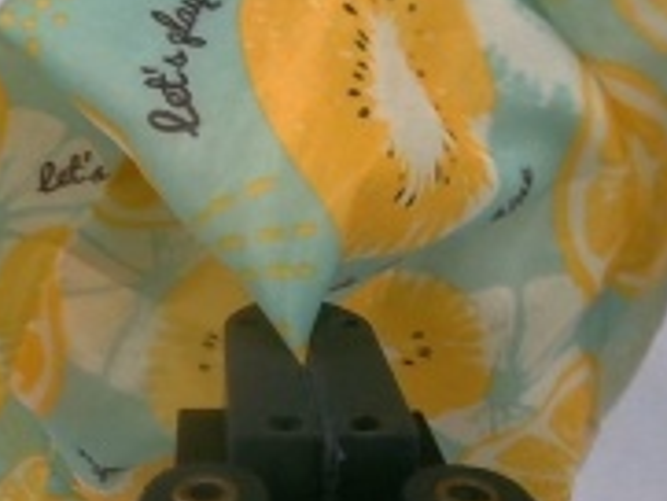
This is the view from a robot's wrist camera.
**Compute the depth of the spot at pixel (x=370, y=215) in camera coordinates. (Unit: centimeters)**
10.4

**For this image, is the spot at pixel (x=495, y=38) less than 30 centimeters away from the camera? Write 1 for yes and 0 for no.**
1

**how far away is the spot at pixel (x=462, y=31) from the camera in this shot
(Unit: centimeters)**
13.0

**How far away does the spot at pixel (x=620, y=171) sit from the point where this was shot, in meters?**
0.151

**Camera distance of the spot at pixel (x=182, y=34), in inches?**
3.9

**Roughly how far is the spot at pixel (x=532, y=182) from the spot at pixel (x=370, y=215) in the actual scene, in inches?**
1.7

